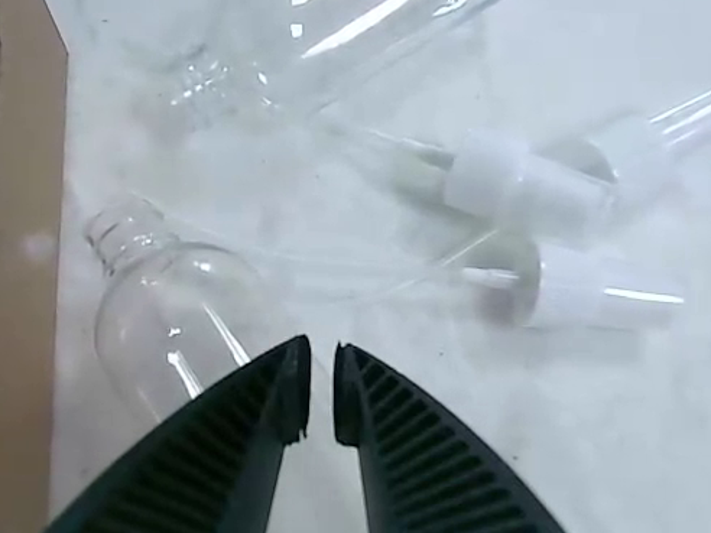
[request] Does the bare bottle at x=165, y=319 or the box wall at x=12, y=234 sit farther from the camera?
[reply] the bare bottle
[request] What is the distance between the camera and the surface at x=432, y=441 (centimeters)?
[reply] 10.6 cm
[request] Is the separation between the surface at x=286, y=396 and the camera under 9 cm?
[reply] nope
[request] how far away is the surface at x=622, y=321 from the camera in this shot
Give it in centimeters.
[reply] 19.1 cm
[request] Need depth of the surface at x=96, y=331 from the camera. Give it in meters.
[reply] 0.181 m
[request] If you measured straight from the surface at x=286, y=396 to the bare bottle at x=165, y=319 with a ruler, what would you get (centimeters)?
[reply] 7.3 cm
